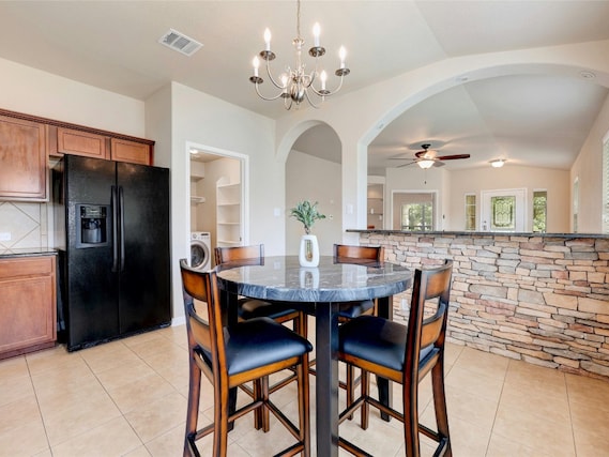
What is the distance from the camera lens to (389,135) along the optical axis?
519cm

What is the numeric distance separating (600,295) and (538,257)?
1.41ft

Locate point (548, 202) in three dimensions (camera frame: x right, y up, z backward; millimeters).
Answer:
(5583, 590, -7221)

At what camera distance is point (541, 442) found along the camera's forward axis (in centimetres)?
163

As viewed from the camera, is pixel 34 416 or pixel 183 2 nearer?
pixel 34 416

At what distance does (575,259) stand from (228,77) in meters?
3.47

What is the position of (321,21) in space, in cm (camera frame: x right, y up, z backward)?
(12, 157, -231)

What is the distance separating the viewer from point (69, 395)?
194cm

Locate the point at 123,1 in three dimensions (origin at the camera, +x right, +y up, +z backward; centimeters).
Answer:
(-128, 160, -206)

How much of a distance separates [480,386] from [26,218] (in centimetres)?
423

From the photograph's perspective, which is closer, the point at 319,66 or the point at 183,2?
the point at 183,2

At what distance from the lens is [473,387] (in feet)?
7.06

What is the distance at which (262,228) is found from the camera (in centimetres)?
423

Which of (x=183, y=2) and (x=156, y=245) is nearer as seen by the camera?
(x=183, y=2)

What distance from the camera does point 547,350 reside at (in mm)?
2484

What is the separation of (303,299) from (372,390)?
55.8 inches

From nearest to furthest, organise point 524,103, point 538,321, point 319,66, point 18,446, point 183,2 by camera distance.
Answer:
point 18,446, point 183,2, point 538,321, point 319,66, point 524,103

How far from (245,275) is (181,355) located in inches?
65.4

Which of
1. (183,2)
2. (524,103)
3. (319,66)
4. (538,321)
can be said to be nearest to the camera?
(183,2)

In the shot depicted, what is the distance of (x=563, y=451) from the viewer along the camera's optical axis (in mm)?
1580

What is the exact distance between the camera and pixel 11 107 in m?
2.77

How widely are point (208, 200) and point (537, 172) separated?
751cm

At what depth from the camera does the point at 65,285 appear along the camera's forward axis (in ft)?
8.47
